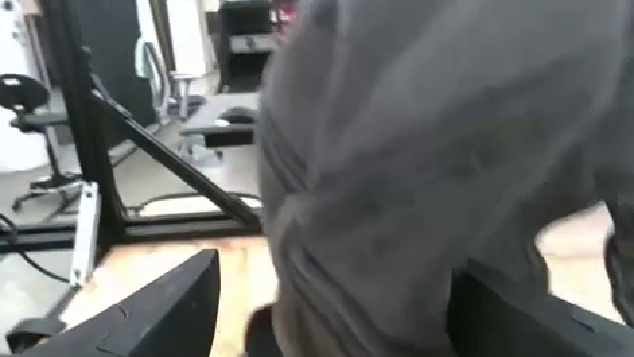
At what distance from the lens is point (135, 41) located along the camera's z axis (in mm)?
3926

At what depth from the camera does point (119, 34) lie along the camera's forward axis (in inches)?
147.39

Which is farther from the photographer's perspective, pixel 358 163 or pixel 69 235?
pixel 69 235

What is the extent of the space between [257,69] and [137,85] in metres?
4.050

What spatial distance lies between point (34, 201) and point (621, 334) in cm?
372.9

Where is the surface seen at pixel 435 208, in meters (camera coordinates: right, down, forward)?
(0.023, 0.006, 0.086)

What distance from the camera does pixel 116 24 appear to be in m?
3.716

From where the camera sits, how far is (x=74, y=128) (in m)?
0.596

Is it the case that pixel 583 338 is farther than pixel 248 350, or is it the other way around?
pixel 248 350

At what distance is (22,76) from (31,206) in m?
0.916

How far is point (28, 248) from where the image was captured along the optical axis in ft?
2.161

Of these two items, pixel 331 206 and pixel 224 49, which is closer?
pixel 331 206

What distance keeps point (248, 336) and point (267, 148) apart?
284mm

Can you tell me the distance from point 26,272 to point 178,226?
80.73 inches

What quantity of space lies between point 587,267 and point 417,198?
56.0 cm

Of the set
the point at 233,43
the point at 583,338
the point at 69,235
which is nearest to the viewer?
the point at 583,338

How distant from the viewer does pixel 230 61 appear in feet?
1.024

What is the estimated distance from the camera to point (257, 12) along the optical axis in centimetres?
30.1

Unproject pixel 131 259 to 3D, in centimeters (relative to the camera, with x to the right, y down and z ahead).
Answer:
(-27.2, 11.8, 62.0)

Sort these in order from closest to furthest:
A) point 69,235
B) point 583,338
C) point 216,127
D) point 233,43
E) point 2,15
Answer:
1. point 583,338
2. point 233,43
3. point 69,235
4. point 216,127
5. point 2,15

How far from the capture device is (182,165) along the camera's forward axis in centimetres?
63.0

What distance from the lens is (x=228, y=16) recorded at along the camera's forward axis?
1.001ft

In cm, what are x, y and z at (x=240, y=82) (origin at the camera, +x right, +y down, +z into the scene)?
(-5.6, -6.9, 31.4)
